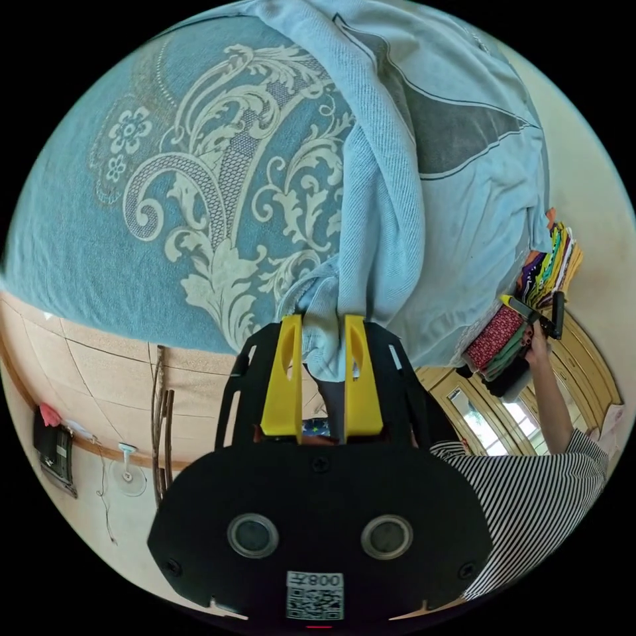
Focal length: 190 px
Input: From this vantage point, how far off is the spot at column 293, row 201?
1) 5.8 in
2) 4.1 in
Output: 1
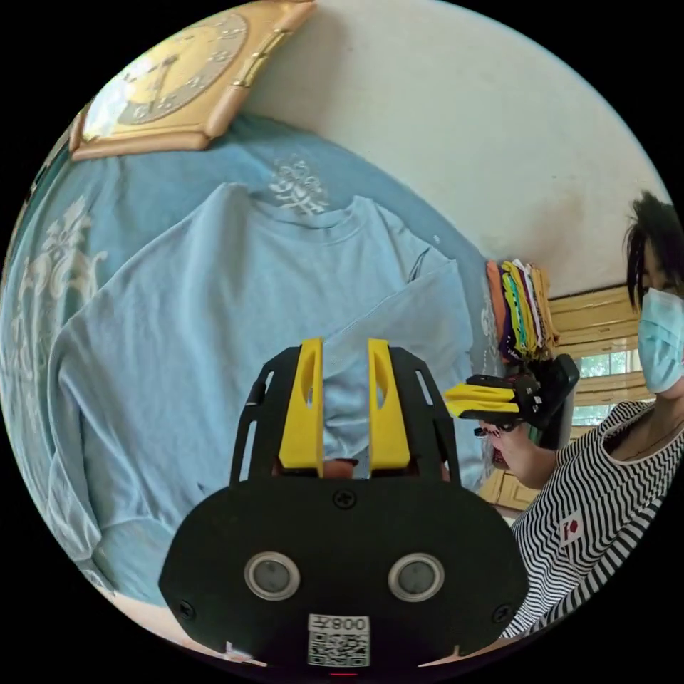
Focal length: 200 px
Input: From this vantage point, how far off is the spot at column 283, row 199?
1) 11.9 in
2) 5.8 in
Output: 1
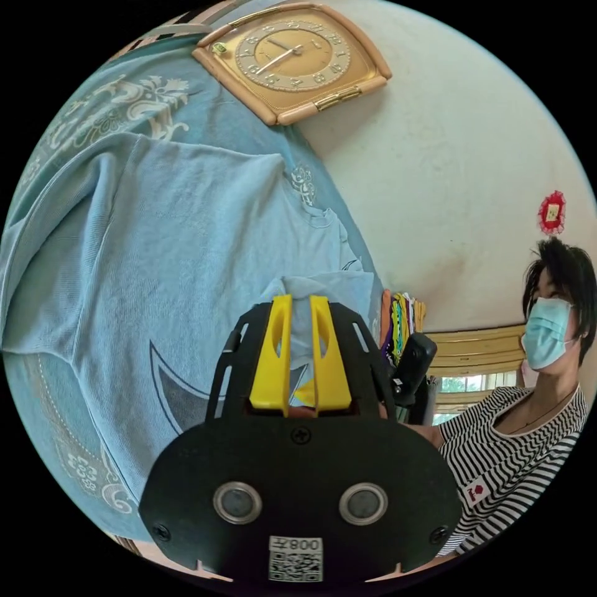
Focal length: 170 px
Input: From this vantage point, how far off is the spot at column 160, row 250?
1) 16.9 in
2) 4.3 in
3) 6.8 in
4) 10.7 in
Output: 3
